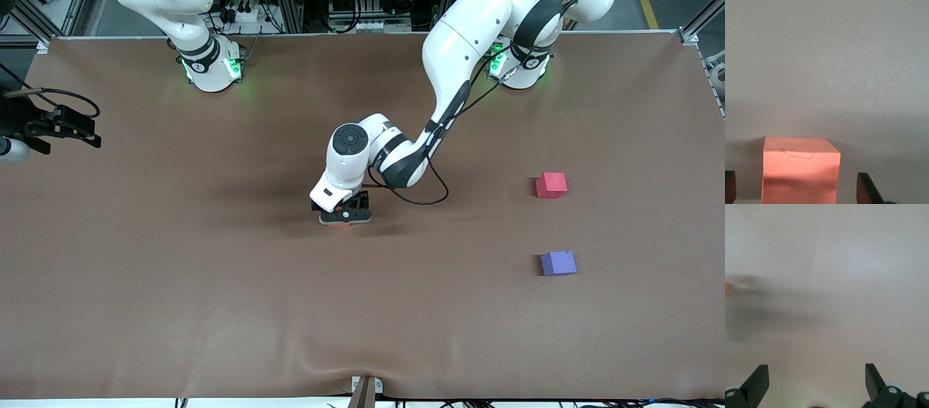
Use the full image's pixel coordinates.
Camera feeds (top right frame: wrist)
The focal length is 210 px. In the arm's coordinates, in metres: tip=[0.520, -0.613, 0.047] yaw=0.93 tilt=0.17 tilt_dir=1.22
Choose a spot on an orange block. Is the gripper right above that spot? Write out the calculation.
Orange block: pixel (800, 180)
Where the gripper would land: (796, 184)
Gap right in the image ≈ 0.002 m
Gap up in the image ≈ 0.006 m
Image right, in the arm's axes = (cos(yaw), sin(yaw)) = (cos(0.93), sin(0.93)) = (0.598, 0.802)
Image up, in the arm's axes = (-sin(yaw), cos(yaw)) = (-0.802, 0.598)
Move = gap right × image right + gap up × image up = 0.002 × (0.598, 0.802) + 0.006 × (-0.802, 0.598) = (-0.004, 0.005) m
New position = tip + move = (0.520, -0.613) + (-0.004, 0.005) = (0.516, -0.608) m
Distance to move = √((-0.004)² + 0.005²) = 0.006 m
Lined up (within 0.02 m)? 0.006 < 0.02, so yes
